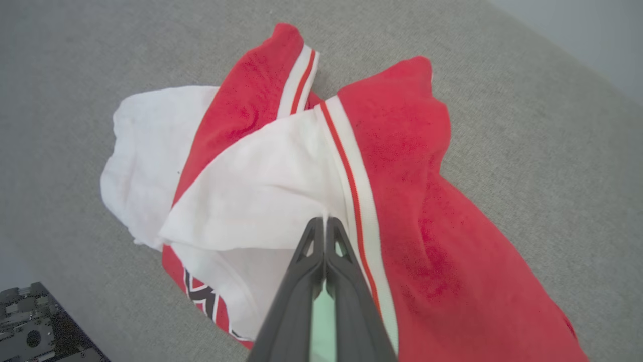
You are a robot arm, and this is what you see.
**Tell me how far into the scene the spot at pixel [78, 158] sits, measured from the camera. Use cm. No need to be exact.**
roughly 19 cm

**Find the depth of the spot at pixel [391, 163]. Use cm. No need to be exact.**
roughly 14 cm

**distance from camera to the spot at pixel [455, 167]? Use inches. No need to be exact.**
roughly 7 in

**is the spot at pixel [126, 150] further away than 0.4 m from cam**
no

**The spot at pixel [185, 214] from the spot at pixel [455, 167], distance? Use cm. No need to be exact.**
roughly 19 cm

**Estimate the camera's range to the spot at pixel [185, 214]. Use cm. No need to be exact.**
roughly 13 cm

